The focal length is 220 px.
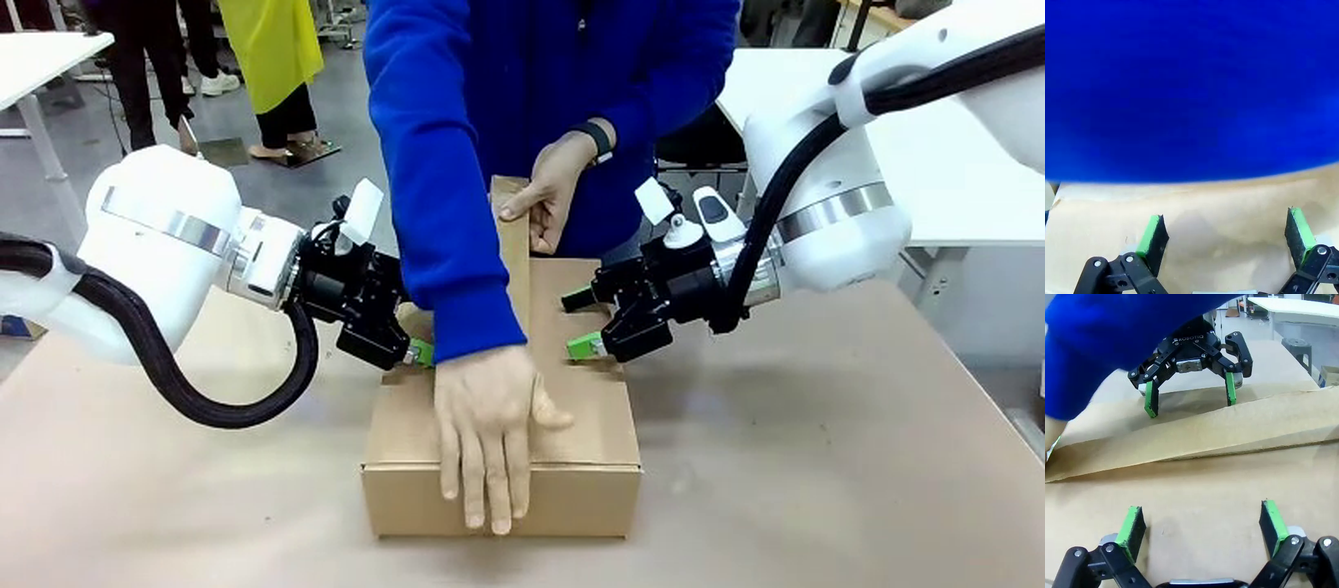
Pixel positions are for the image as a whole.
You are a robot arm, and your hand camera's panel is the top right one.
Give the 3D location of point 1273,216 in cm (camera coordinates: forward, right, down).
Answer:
(25.0, 9.9, 8.5)

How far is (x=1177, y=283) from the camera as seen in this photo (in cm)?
21.5

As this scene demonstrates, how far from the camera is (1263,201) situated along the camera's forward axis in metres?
0.27

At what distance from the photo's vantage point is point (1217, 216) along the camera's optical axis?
0.868ft

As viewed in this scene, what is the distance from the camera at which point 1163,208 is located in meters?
0.28

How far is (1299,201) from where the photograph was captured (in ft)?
0.83

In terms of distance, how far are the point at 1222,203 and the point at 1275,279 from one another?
0.381ft

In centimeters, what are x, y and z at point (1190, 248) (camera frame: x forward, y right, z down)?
(24.2, -0.3, 11.9)

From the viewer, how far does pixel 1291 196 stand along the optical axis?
26.2cm

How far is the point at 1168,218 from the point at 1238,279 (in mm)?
116

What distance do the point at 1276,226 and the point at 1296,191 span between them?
6.0 centimetres

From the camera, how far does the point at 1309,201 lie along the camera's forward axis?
0.825 feet

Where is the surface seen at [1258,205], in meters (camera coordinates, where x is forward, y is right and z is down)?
(0.264, 0.084, 0.074)

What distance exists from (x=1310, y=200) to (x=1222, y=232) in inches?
4.79

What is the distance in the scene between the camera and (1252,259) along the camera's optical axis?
0.719ft

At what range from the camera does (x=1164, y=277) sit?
221 mm

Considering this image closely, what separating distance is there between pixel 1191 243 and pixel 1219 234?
0.04 metres

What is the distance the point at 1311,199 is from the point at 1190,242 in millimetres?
164
